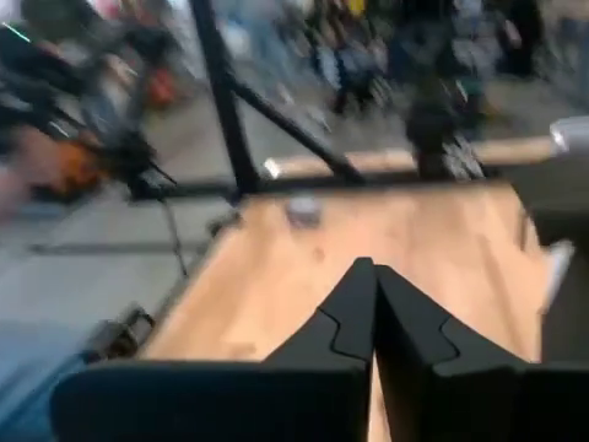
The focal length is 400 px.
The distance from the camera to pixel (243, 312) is 51 centimeters.
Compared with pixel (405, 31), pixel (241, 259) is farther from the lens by 20 centimeters.
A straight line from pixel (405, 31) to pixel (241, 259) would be 39 centimeters long.
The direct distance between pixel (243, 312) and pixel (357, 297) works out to 45 centimeters.
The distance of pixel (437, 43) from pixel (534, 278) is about 30 centimeters.
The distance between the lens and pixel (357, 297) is 8 centimeters.
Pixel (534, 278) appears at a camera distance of 45 centimeters.
